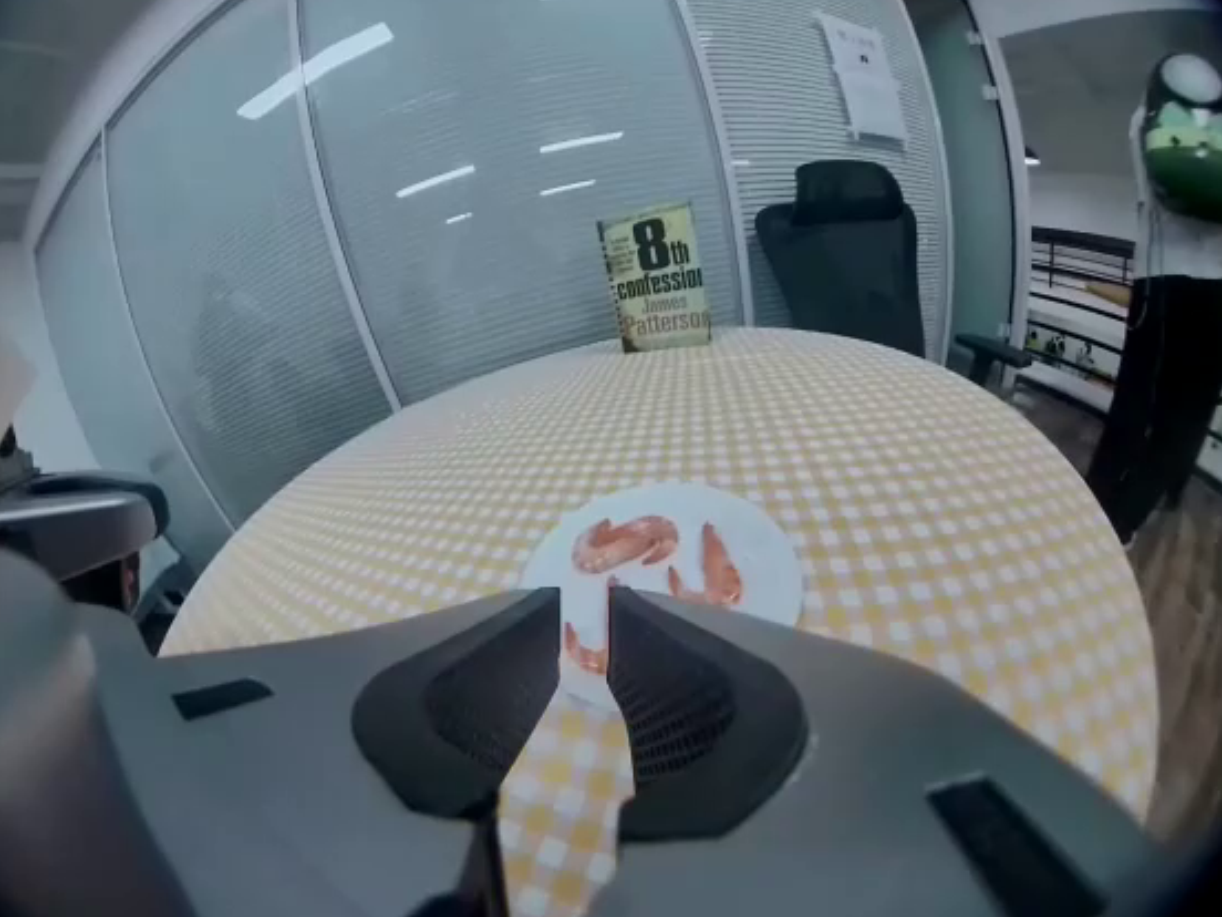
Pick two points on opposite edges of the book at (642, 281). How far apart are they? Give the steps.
Actual size ~ 15.9 cm
Endpoints: (612, 287), (700, 272)
Apparent size = sqrt((700 - 612)**2 + (287 - 272)**2) = 89 px
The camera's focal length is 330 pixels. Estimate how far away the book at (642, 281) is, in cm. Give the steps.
Distance from the camera = focal length * actual size / apparent size = 330 * 15.9 / 89 = 59.0 cm
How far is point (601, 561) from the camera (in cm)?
19.3
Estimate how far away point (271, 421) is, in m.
0.892
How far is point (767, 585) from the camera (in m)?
0.148
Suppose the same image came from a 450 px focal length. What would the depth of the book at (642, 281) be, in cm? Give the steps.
Distance from the camera = focal length * actual size / apparent size = 450 * 15.9 / 89 = 80.4 cm
